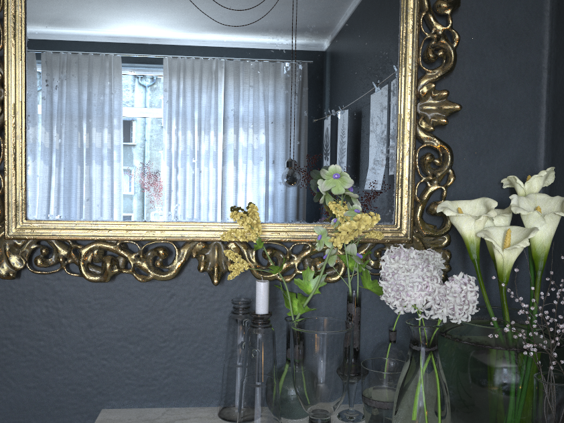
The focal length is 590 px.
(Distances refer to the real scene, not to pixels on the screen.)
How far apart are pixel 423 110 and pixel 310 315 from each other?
20.4 inches

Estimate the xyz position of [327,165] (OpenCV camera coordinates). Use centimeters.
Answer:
(10, -10, 130)

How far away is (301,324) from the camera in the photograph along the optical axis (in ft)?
3.96

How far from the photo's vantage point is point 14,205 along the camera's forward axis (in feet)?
4.05

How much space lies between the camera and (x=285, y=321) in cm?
133

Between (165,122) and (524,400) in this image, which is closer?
(524,400)

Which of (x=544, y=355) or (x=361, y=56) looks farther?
(x=361, y=56)

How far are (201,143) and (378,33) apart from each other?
17.9 inches

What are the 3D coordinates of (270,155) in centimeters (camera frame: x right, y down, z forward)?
(-2, -12, 129)

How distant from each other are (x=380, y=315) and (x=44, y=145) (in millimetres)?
815

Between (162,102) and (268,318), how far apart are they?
1.66 ft

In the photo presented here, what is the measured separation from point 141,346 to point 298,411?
37 centimetres

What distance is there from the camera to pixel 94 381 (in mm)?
1297

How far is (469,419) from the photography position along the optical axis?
1099mm

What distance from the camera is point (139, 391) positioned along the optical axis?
51.4 inches

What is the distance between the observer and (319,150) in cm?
129

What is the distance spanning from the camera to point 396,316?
1.35m

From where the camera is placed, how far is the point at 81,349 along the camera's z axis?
1.29 m

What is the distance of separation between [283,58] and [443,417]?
0.78 meters

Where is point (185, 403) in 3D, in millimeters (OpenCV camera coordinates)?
(-213, 426, 1317)

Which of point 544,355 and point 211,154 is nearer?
point 544,355
